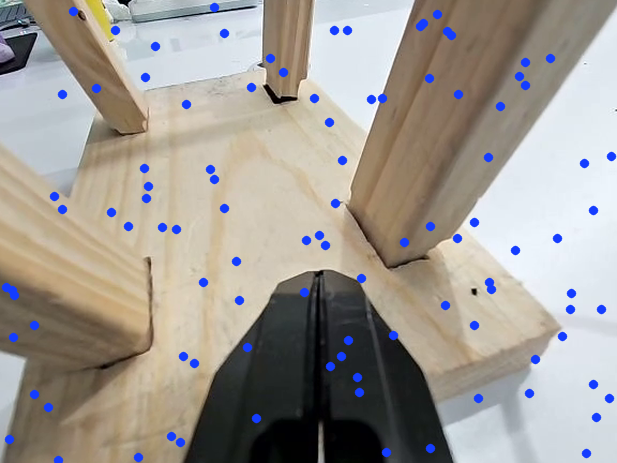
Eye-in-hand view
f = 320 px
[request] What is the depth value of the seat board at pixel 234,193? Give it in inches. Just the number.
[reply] 5.7
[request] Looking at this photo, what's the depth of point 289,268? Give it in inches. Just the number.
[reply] 4.5
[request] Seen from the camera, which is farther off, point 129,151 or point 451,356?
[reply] point 129,151
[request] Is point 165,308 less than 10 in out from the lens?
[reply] Yes
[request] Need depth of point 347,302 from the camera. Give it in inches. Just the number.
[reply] 2.9
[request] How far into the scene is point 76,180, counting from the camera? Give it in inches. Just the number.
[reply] 6.5
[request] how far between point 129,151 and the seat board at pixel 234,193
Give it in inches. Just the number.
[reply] 3.0
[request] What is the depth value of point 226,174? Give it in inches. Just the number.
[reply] 6.1
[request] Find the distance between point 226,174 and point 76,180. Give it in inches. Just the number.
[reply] 3.0
